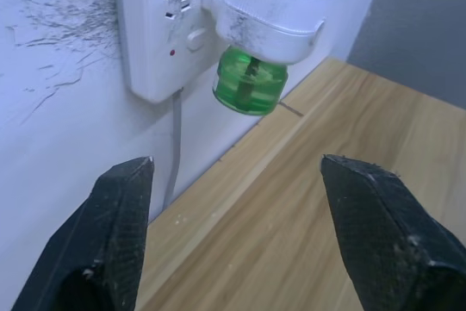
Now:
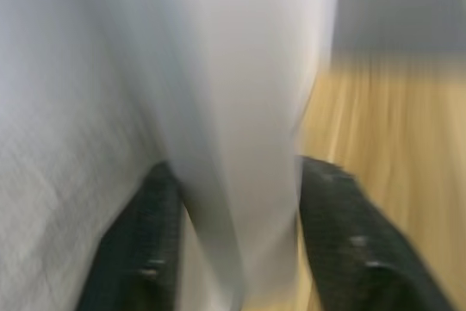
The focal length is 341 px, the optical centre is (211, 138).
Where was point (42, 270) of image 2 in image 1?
[92, 29]
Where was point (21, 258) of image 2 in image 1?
[86, 18]
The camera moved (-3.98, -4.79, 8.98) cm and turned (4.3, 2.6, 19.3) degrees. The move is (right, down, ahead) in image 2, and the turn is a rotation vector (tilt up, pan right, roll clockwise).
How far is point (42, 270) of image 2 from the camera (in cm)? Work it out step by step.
In image 1: (92, 29)
Lens distortion: small
Without the rotation = (92, 29) rotated by (-4.3, -2.6, -19.3) degrees = (51, 102)
Shift in y = 102 - 270 = -168 px
Pixels from centre = 102 - 138 = -36 px
Depth = (focal length * move down - pixels from centre * move ahead) / shift = (341 * (-4.79) - (-36) * 8.98) / (-168) = (-1633.39 - (-323.28)) / (-168) = -1310.11 / (-168) = 7.8 cm
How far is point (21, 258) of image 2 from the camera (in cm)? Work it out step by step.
In image 1: (86, 18)
Lens distortion: small
Without the rotation = (86, 18) rotated by (-4.3, -2.6, -19.3) degrees = (42, 94)
Shift in y = 94 - 258 = -164 px
Pixels from centre = 94 - 138 = -44 px
Depth = (focal length * move down - pixels from centre * move ahead) / shift = (341 * (-4.79) - (-44) * 8.98) / (-164) = (-1633.39 - (-395.12)) / (-164) = -1238.27 / (-164) = 7.6 cm
